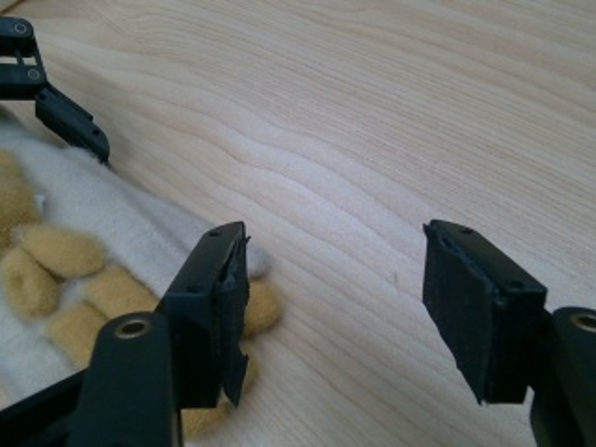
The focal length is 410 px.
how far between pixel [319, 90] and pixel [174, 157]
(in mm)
85 millimeters

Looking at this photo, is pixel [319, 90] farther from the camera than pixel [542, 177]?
Yes

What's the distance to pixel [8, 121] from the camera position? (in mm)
193 millimeters

